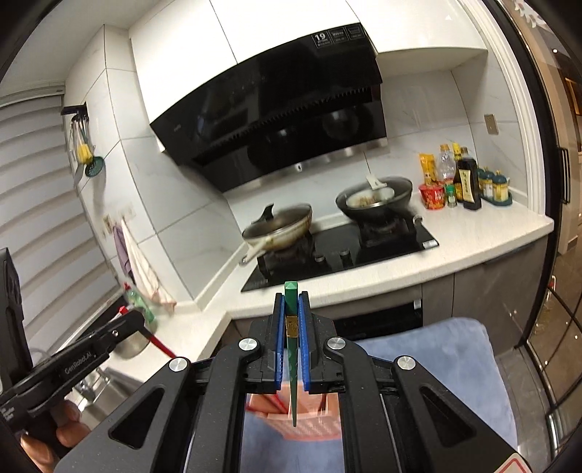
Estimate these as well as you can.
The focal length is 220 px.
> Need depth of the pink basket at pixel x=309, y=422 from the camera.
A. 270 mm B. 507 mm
A
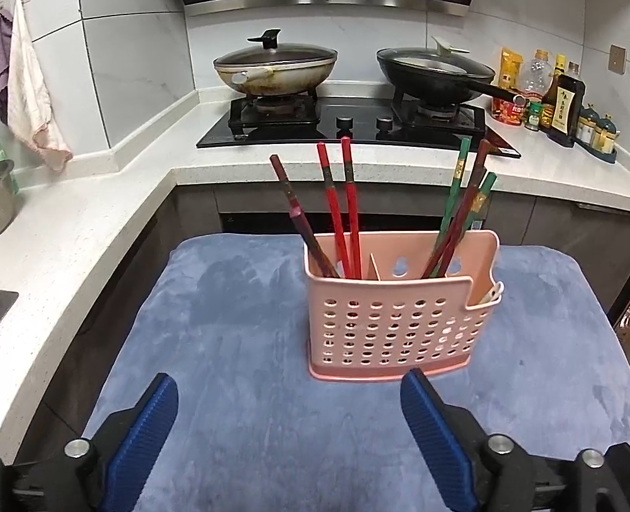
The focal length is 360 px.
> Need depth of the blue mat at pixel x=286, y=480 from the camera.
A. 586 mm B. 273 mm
B
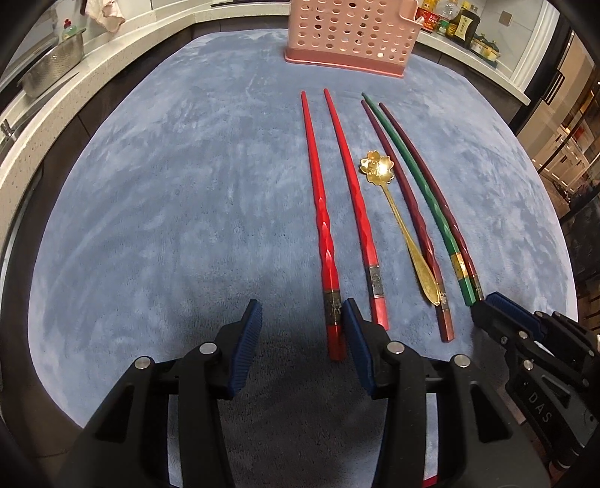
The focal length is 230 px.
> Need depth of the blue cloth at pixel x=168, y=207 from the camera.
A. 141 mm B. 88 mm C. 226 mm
A
